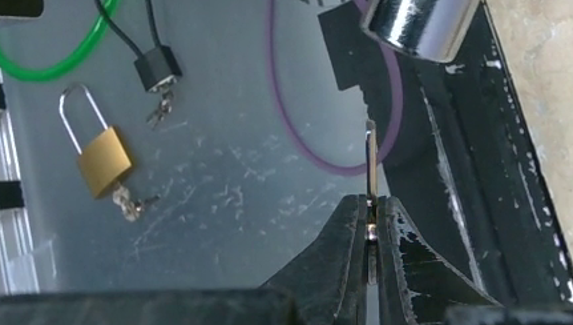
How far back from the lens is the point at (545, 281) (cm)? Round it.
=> Its depth is about 38 cm.
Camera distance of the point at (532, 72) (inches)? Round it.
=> I'd say 15 in.
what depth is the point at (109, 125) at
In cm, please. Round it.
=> I'd estimate 59 cm.
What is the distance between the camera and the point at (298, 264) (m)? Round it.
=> 0.10 m, roughly.
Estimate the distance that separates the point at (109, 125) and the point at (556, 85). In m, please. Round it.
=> Roughly 0.41 m in a straight line.
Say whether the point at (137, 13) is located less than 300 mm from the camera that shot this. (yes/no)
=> No.
